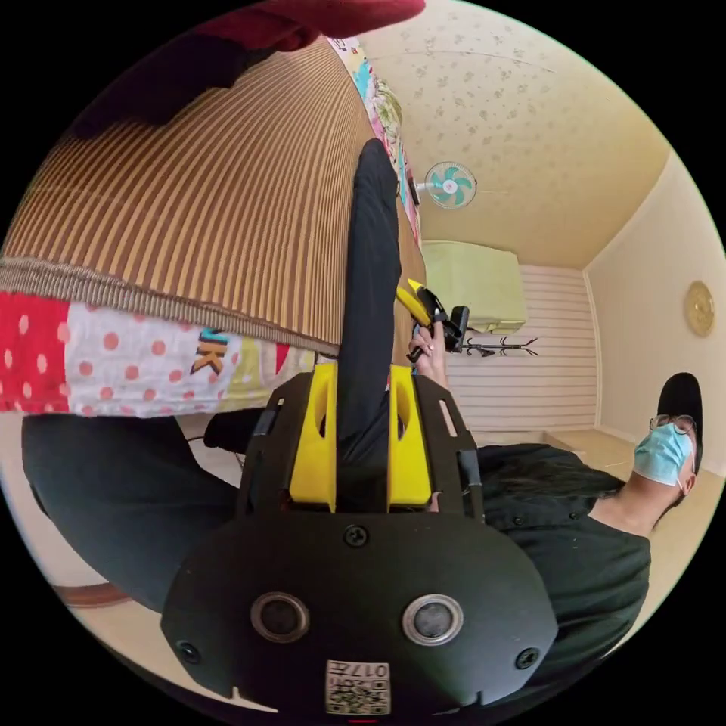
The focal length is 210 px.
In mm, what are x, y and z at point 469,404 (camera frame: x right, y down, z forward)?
(1321, 416, 2521)

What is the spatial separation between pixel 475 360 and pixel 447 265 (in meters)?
1.176

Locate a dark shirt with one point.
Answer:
(575, 544)

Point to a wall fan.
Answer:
(450, 184)

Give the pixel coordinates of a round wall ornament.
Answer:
[699,308]

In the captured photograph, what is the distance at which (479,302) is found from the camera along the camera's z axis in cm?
202.3

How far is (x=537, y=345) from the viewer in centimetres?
212.5

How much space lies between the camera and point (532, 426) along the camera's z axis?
2.225 metres

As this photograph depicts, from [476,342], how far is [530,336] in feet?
2.350

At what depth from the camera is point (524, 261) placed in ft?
6.539

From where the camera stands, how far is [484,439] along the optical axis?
2390 millimetres

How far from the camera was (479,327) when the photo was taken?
228.2 centimetres

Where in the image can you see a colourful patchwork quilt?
(136, 363)

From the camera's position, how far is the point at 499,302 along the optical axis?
1.975 meters

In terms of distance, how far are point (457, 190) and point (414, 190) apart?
297mm

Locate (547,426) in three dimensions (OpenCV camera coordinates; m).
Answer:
(2.382, 0.723, 2.135)

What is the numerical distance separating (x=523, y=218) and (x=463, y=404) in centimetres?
219.8

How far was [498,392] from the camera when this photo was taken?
237.0 centimetres
